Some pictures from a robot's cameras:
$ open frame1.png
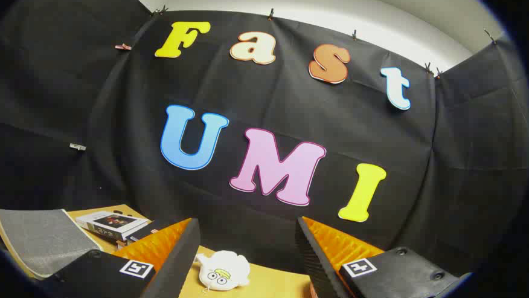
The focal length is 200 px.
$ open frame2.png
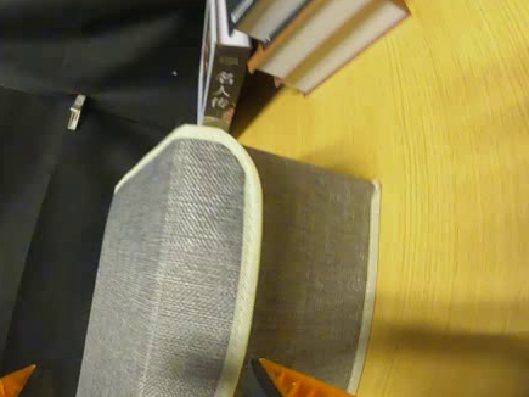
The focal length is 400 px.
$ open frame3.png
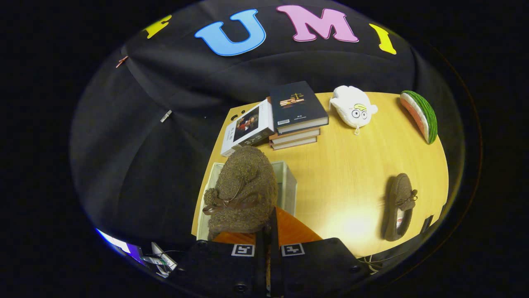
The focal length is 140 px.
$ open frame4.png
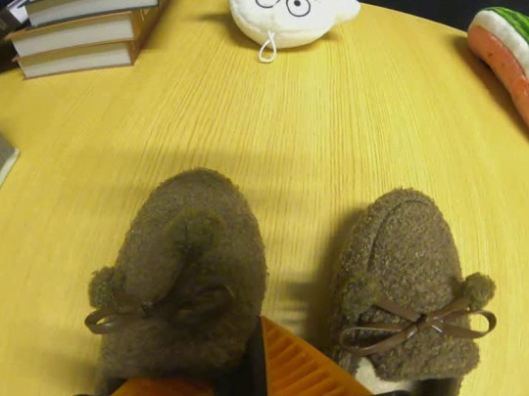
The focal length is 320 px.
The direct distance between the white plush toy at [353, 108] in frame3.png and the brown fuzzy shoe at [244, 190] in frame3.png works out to 45.7 cm.
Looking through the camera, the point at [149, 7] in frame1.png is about 98.9 cm away.
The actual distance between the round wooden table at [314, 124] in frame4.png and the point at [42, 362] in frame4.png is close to 31.8 cm.
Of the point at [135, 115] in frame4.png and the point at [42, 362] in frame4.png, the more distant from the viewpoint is the point at [135, 115] in frame4.png.
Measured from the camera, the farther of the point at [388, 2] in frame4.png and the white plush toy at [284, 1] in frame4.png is the point at [388, 2] in frame4.png.
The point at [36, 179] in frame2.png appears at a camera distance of 90.7 cm.
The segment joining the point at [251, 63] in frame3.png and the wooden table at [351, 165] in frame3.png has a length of 67.3 cm.
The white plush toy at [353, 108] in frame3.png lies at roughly 37.4 cm from the camera.
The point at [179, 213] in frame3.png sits 67.3 cm from the camera.
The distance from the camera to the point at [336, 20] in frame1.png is 90.5 cm.
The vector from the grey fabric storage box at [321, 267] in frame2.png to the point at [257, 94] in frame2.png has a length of 34.9 cm.
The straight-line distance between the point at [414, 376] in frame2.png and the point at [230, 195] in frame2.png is 19.9 cm.
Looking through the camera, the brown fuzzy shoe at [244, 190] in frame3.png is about 12.4 cm away.
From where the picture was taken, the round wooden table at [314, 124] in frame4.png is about 28.1 cm away.
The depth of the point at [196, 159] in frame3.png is 88.9 cm.
